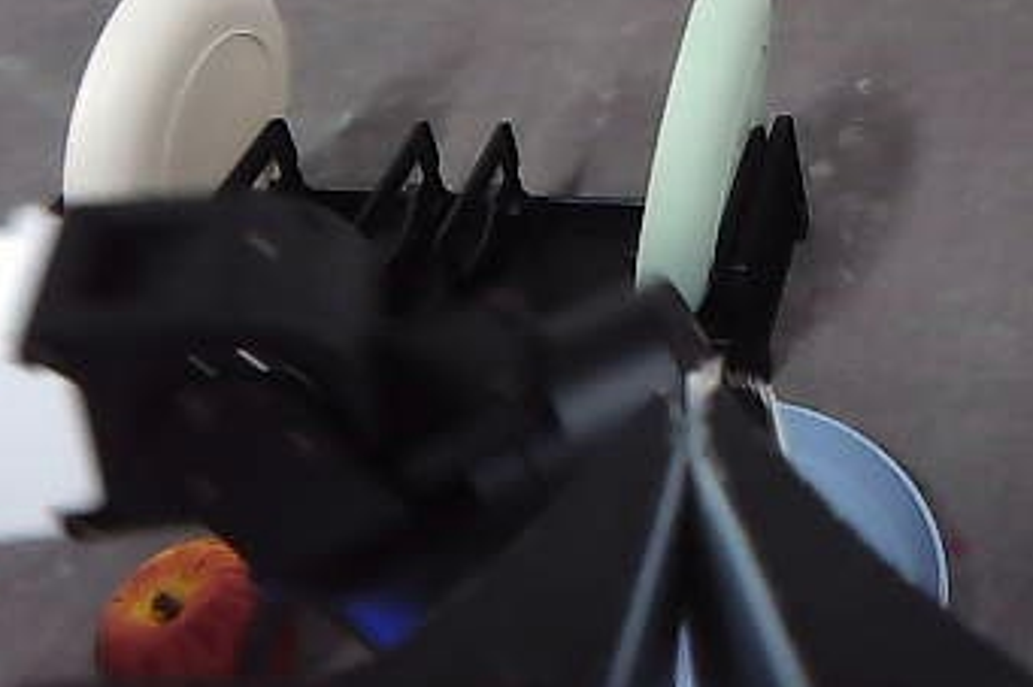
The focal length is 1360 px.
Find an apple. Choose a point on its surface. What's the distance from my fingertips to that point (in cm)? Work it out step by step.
Where the fingertips would meet: pixel (692, 426), depth ~ 13.4 cm
Apple: pixel (180, 621), depth ~ 54.2 cm
Forward = object depth - fingertip depth = 54.2 - 13.4 = 40.8 cm
Right of the fingertips ~ -20.3 cm
Down from the fingertips ~ 15.6 cm
Straight-line distance = sqrt(forward**2 + right**2 + down**2) = sqrt(40.8**2 + (-20.3)**2 + 15.6**2) = 48.2 cm
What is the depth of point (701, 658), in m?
0.114
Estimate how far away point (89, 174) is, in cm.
64.0
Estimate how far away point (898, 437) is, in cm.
62.8
